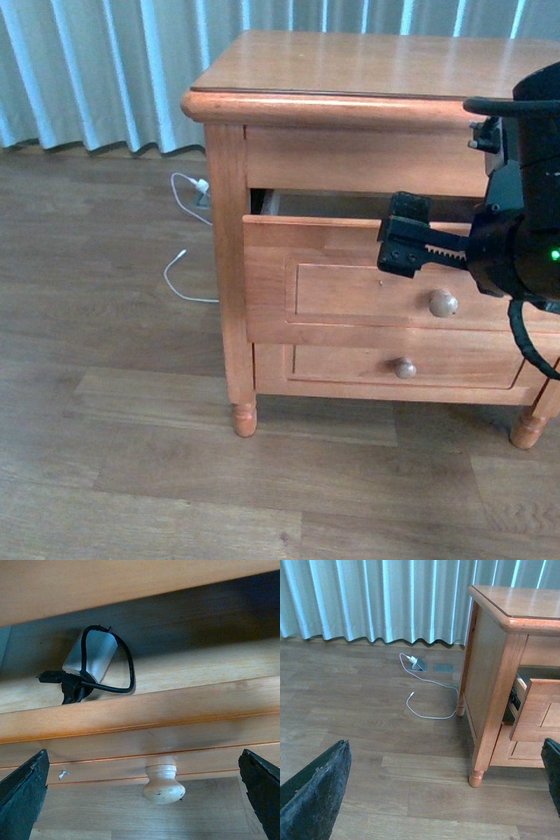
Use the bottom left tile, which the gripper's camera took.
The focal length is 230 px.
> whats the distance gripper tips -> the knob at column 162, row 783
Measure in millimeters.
35 mm
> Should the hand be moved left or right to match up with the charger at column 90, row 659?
Left
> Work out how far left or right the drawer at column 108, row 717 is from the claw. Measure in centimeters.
1.2 cm left
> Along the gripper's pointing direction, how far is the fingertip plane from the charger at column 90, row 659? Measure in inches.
5.0 in
